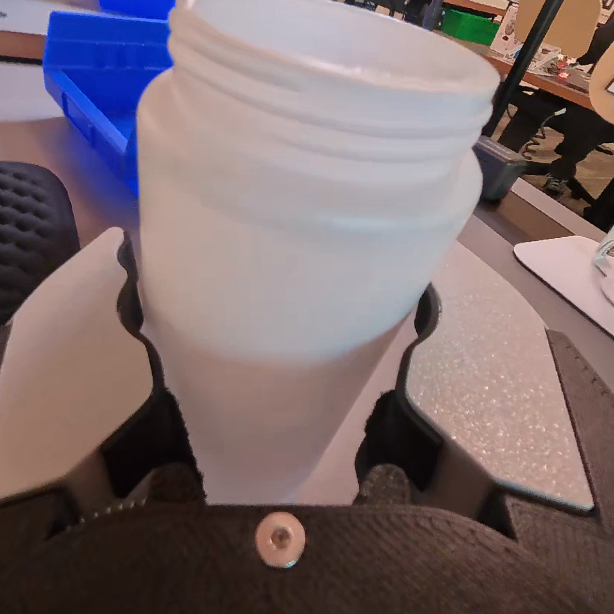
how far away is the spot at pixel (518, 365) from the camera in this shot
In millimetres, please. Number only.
84
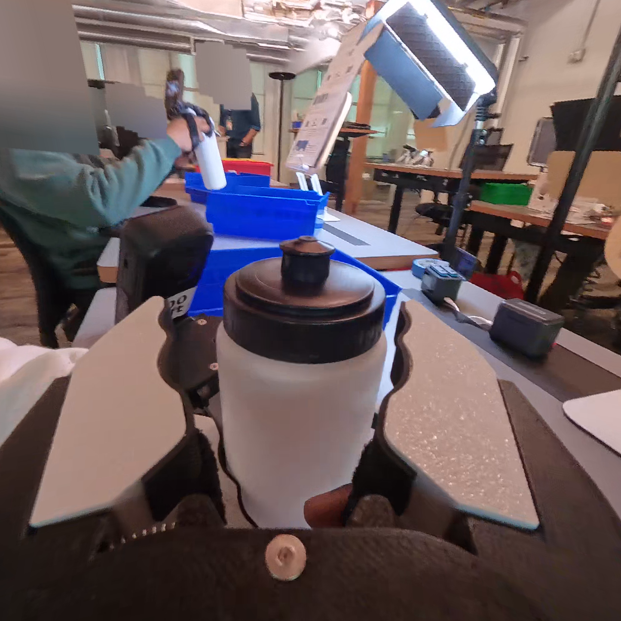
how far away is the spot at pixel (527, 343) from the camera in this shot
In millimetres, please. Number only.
512
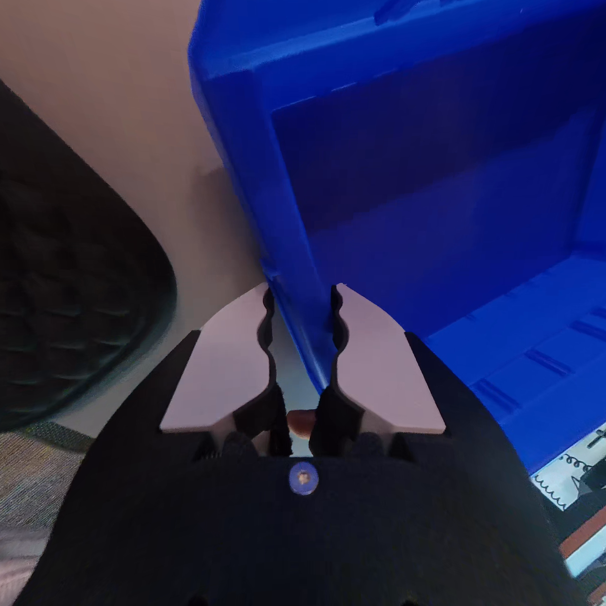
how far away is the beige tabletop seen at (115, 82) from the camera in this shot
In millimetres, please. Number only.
95
